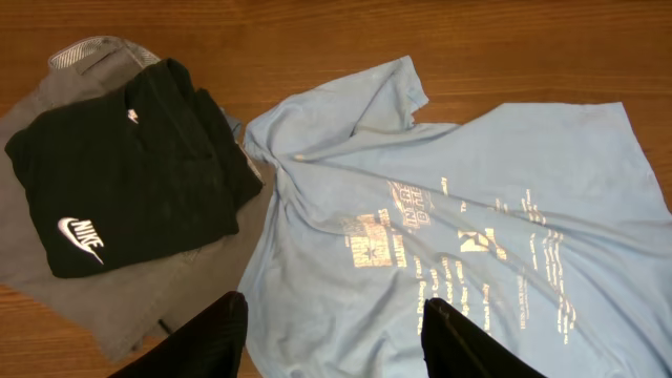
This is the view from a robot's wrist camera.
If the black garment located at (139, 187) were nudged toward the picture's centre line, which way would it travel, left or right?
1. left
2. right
2
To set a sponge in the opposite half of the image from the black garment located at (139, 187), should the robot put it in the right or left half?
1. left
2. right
2
